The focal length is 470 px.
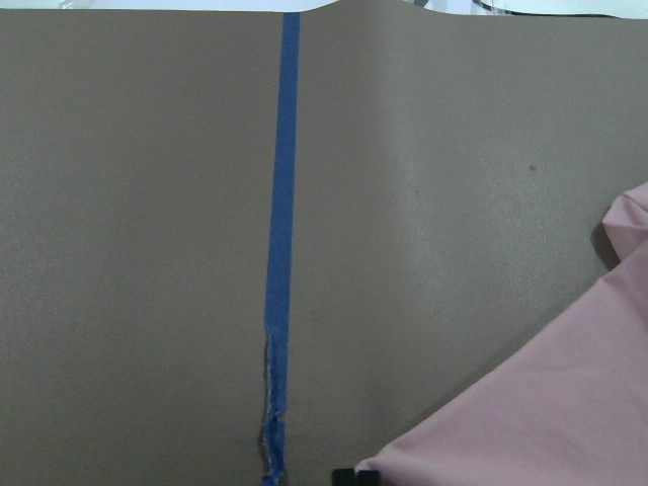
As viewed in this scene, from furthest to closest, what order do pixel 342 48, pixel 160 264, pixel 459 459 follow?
pixel 342 48 → pixel 160 264 → pixel 459 459

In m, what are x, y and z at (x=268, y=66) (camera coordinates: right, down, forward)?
(-0.031, -0.100, 0.261)

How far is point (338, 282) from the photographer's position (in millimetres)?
198

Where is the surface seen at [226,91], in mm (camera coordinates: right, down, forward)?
(-52, -82, 251)

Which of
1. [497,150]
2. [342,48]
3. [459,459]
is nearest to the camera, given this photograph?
[459,459]

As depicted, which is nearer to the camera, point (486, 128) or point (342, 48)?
point (486, 128)

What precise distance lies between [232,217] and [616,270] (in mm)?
170

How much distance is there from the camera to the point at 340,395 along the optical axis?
0.579 ft

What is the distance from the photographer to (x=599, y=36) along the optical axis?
0.278m

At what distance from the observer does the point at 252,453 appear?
0.166 metres

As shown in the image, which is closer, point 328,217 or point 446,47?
point 328,217

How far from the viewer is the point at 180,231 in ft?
0.687

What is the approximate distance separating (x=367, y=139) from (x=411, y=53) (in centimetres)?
7.0

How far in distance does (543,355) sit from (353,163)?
0.389 ft

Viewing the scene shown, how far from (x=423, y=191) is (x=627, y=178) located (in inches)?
3.97

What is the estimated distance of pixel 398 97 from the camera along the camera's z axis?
25.1cm

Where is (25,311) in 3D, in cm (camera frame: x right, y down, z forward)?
(-12.1, 2.7, 19.0)

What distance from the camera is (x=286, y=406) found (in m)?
0.174

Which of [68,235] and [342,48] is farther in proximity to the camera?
[342,48]

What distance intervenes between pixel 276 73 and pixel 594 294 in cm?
19.1

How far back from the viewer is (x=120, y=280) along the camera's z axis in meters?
0.197

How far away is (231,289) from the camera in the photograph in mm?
196

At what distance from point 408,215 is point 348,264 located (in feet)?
0.125
